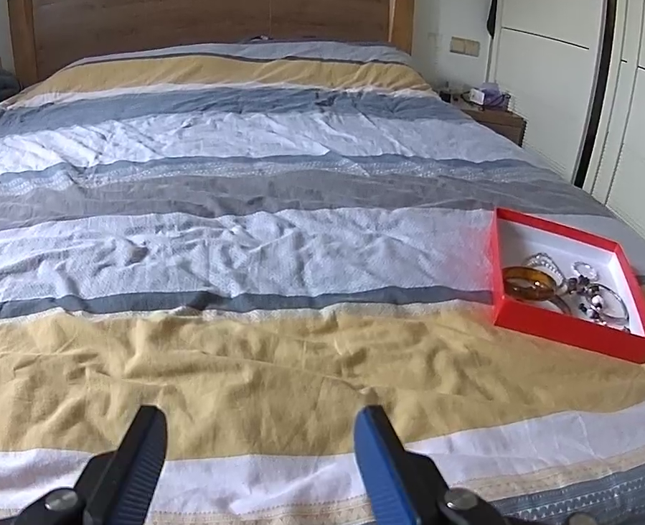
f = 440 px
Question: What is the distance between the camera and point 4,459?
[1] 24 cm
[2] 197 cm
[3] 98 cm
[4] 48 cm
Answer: 1

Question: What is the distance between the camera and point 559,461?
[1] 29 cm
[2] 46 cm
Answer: 1

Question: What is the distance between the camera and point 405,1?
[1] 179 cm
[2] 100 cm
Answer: 1

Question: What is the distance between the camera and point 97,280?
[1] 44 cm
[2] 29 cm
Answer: 1

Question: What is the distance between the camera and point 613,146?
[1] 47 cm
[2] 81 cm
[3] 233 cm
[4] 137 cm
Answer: 4

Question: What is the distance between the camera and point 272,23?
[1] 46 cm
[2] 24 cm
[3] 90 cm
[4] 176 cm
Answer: 4

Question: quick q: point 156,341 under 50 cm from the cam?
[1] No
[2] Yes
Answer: 2

